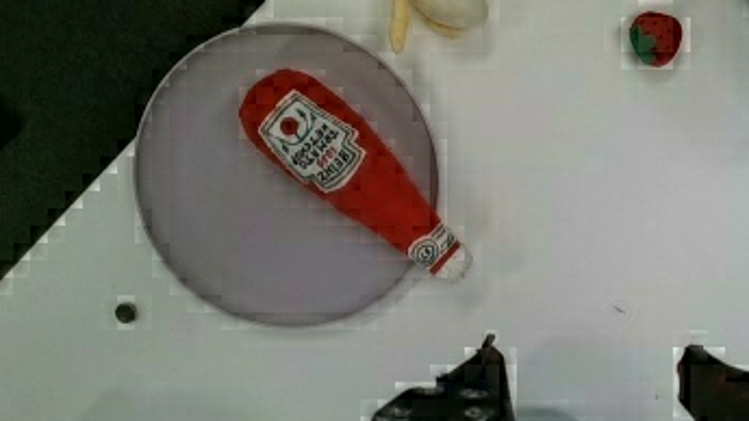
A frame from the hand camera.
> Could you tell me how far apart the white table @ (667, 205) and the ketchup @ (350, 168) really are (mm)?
approximately 261 mm
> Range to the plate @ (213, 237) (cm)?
approximately 52.2 cm
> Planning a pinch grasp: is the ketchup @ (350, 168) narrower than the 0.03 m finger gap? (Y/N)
N
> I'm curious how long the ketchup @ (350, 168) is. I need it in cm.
approximately 20.1 cm
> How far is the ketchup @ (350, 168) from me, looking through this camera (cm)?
approximately 49.9 cm
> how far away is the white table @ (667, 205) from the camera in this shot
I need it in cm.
approximately 55.6 cm
